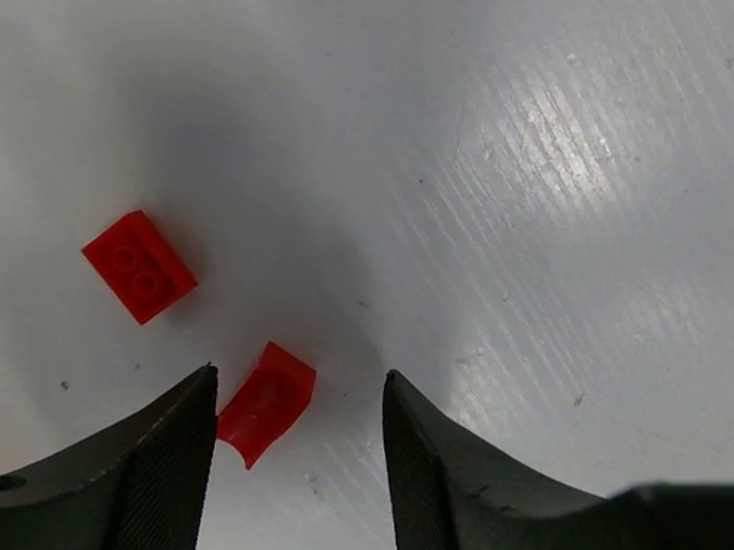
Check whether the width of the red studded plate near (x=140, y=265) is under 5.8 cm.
yes
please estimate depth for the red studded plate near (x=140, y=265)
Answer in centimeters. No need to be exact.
14 cm
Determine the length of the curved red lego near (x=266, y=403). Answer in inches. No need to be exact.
1 in
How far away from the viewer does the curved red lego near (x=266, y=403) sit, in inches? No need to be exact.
6 in
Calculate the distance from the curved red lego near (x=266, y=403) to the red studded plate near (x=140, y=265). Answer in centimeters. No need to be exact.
5 cm
